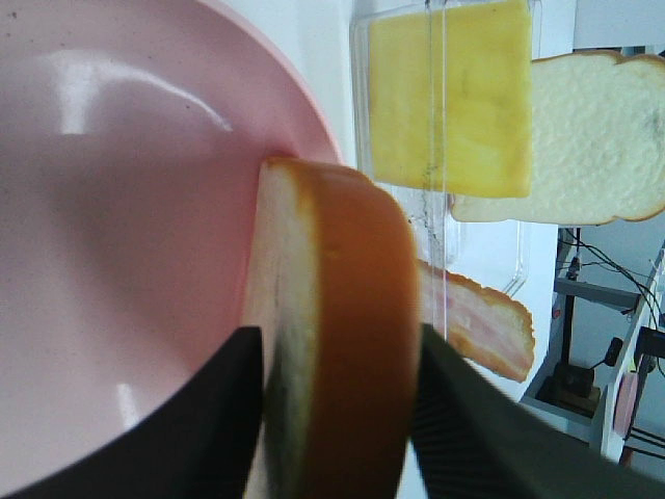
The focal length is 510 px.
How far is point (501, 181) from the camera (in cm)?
22.5
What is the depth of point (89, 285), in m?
0.16
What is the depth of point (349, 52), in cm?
25.3
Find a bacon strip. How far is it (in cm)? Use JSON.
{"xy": [490, 326], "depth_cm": 24.6}
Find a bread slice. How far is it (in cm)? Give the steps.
Pixel: (599, 101)
Edge pixels: (558, 57), (558, 222)
Apparent size = 222 - 57 = 165 px
Physical size ≈ 10.0 cm
Depth = focal length × physical size / apparent size = 510 × 10.0 / 165 = 30.9 cm
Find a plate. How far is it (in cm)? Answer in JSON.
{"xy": [143, 109], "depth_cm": 16.4}
